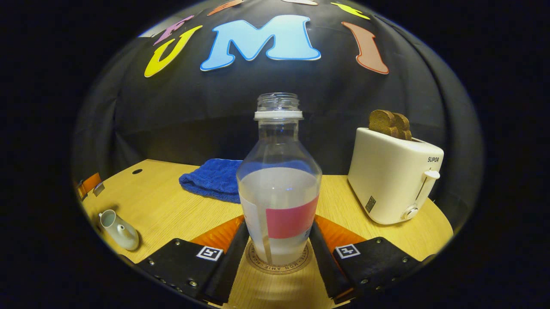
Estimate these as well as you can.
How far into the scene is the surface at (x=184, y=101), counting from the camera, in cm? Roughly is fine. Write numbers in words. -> Thirty-three centimetres
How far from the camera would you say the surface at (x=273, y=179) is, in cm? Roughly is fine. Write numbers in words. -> Eight centimetres
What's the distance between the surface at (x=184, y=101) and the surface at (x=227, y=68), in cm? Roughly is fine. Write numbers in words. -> Eighteen centimetres
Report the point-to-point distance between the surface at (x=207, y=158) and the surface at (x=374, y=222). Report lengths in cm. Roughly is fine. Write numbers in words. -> Forty-nine centimetres
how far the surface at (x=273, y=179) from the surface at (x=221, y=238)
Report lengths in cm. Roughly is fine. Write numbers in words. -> Eight centimetres
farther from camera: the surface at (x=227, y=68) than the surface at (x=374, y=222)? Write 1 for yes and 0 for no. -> 1
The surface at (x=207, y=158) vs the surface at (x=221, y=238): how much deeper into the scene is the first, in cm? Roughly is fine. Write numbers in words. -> Thirty-two centimetres
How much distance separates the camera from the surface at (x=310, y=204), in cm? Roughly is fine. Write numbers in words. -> Eight centimetres
